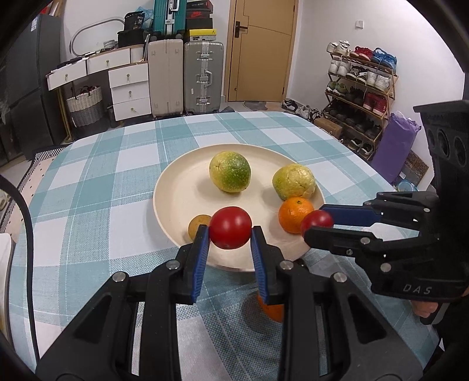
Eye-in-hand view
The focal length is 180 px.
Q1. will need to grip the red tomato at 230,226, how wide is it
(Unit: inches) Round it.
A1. 1in

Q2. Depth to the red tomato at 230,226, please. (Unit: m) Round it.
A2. 0.11m

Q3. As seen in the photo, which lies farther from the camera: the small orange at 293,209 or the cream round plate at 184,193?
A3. the cream round plate

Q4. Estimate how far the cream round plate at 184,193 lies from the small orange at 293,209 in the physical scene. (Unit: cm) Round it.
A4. 13cm

